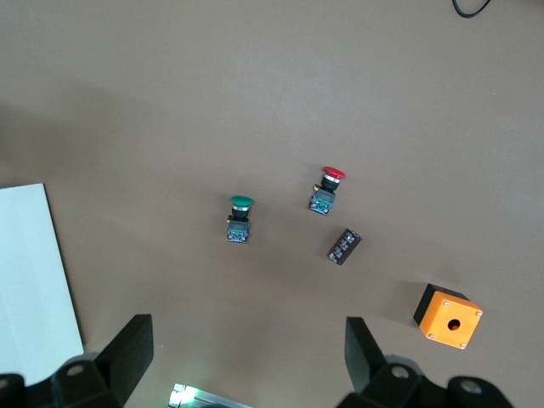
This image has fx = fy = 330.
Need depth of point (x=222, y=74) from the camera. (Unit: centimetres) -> 55.4 cm
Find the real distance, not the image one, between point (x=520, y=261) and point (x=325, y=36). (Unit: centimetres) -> 52.8 cm
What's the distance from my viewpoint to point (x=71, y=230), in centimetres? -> 62.6 cm
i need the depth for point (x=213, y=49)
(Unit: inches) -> 21.5 in
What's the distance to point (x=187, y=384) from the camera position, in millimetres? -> 683 mm
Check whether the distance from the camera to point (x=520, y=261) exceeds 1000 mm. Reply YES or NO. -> NO
